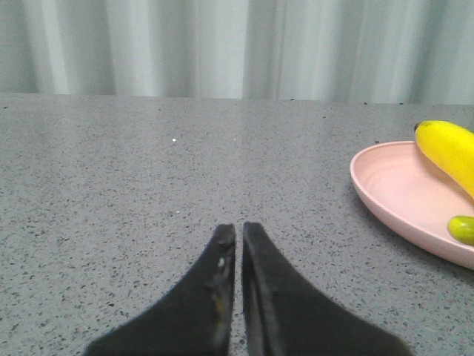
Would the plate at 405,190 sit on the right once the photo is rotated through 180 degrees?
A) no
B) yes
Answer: A) no
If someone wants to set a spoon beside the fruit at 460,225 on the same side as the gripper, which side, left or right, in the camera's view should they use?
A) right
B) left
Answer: B) left
